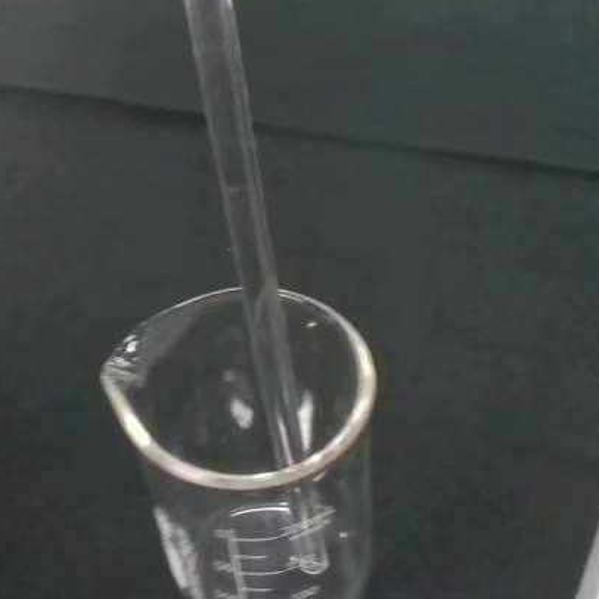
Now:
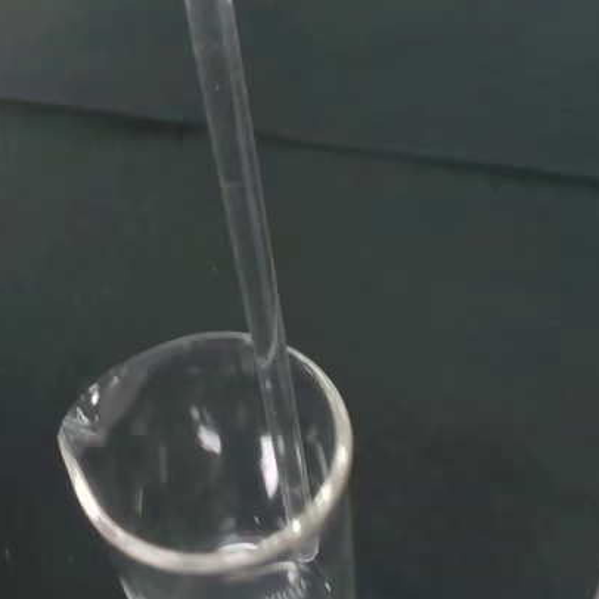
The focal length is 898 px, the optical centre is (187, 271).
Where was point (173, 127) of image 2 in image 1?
[186, 116]
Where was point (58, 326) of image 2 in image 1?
[80, 298]
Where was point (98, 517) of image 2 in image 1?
[144, 443]
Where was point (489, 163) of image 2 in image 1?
[488, 152]
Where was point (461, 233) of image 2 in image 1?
[462, 217]
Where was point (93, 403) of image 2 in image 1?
[130, 351]
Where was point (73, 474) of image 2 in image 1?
[117, 408]
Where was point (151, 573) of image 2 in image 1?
[191, 496]
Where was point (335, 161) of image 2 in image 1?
[343, 149]
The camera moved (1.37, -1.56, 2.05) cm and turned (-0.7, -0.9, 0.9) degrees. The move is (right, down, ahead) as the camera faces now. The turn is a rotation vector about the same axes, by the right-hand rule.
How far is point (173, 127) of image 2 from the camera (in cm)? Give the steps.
Match in image 1: (186, 116)
Lens distortion: small
Corrected for the turn = (186, 116) rotated by (0.7, 0.9, -0.9) degrees = (198, 105)
Disparity in x = 198 - 173 = 25 px
Pixels from centre = 198 - 187 = 11 px
Depth = (focal length · move right - pixels from centre · move ahead) / disparity = (898 · 1.37 - 11 · 2.05) / 25 = (1230.26 - 22.55) / 25 = 1207.71 / 25 = 48.3 cm
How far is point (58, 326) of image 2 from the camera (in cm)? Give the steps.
Match in image 1: (80, 298)
Lens distortion: small
Corrected for the turn = (80, 298) rotated by (0.7, 0.9, -0.9) degrees = (95, 289)
Disparity in x = 95 - 58 = 37 px
Pixels from centre = 95 - 187 = -92 px
Depth = (focal length · move right - pixels from centre · move ahead) / disparity = (898 · 1.37 - (-92) · 2.05) / 37 = (1230.26 - (-188.6)) / 37 = 1418.86 / 37 = 38.3 cm
